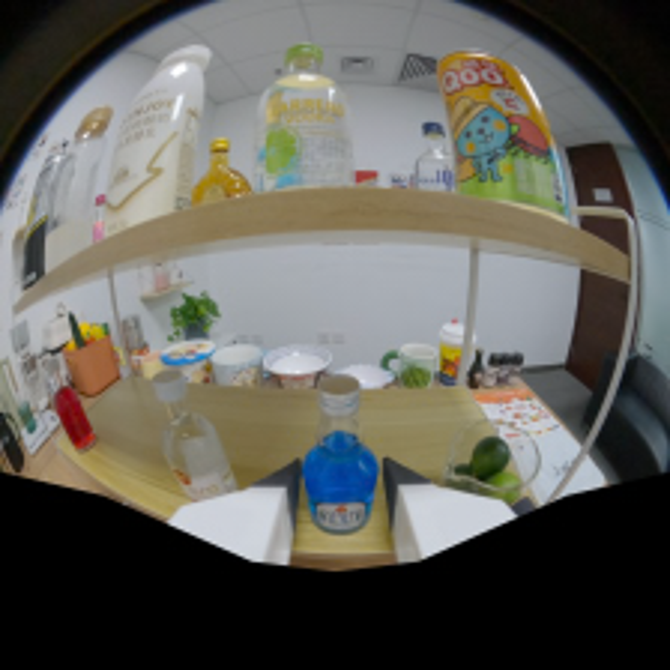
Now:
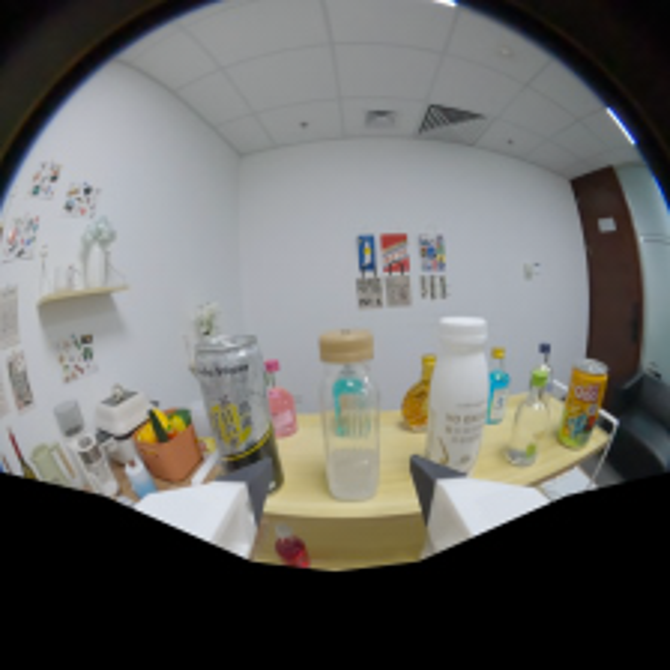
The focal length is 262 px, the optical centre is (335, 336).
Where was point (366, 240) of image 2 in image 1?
hidden
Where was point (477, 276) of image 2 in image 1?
hidden
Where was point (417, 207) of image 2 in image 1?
[391, 148]
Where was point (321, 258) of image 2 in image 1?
hidden
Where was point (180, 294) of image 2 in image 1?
hidden
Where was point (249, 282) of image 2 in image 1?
hidden
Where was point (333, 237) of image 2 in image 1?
hidden
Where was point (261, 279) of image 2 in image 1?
hidden
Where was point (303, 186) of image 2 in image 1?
hidden
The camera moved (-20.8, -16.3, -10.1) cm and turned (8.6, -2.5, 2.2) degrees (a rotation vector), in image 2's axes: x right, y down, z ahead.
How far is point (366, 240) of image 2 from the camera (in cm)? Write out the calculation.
Same point in image 1: hidden, so can't triangulate
Depth ≈ 189.2 cm
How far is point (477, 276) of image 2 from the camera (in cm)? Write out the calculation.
Same point in image 1: hidden, so can't triangulate
Depth ≈ 186.2 cm
